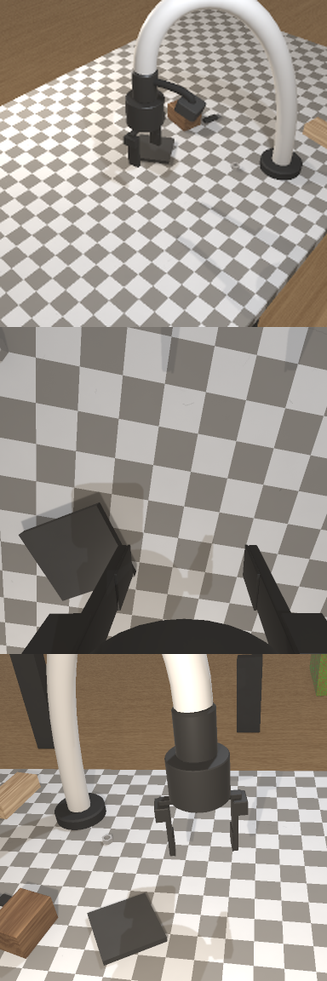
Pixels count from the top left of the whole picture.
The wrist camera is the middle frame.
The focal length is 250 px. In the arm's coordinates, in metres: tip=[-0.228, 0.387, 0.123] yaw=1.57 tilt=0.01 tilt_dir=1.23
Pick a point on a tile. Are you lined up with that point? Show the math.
Tile: pixel (73, 549)
Spot straight below the gripper: (188, 507)
Offset right in the picture ≈ -0.112 m
Offset up in the picture ≈ -0.040 m
Picture right, in the arm's axes = (cos(yaw), sin(yaw)) = (cos(1.57), sin(1.57)) = (0.001, 1.000)
Picture up, in the arm's axes = (-sin(yaw), cos(yaw)) = (-1.000, 0.001)
Move = offset right · picture right + offset up · picture up = -0.112 · (0.001, 1.000) + (-0.040) · (-1.000, 0.001) = (0.040, -0.112) m
New position = tip + move = (-0.228, 0.387) + (0.040, -0.112) = (-0.188, 0.275) m
Length of the move = √(0.040² + (-0.112)²) = 0.119 m
Lined up (within 0.02 m)? 0.119 ≥ 0.02, so no
